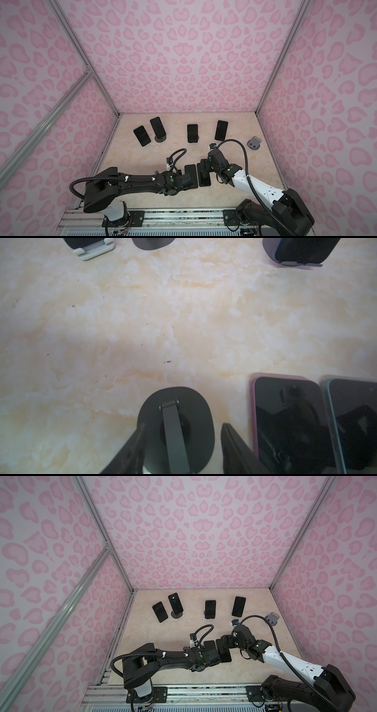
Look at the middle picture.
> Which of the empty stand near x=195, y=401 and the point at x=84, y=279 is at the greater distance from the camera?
the point at x=84, y=279
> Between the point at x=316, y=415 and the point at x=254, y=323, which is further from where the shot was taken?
the point at x=254, y=323
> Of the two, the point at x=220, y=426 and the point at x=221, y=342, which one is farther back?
the point at x=221, y=342
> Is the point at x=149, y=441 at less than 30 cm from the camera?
yes
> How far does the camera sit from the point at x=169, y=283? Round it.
21 cm
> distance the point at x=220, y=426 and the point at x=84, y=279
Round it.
29 cm
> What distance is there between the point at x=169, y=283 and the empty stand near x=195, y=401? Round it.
17 cm
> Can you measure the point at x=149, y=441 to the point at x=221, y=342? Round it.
14 cm
